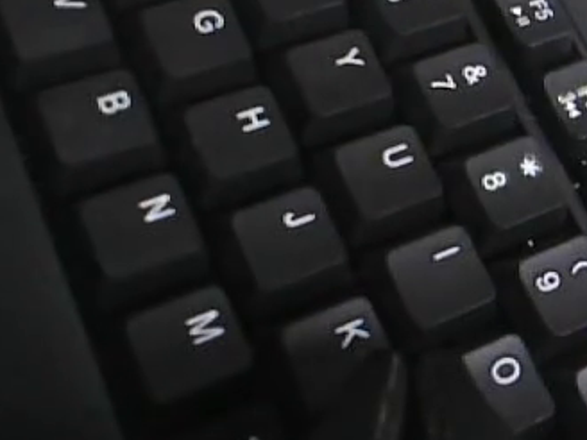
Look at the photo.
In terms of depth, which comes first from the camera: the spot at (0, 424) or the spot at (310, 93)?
spot at (0, 424)
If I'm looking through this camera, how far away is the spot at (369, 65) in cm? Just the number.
15
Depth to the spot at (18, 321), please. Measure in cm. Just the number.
13
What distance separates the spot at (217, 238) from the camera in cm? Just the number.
14
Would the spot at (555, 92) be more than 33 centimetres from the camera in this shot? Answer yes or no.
no
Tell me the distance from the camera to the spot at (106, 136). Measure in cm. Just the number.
14
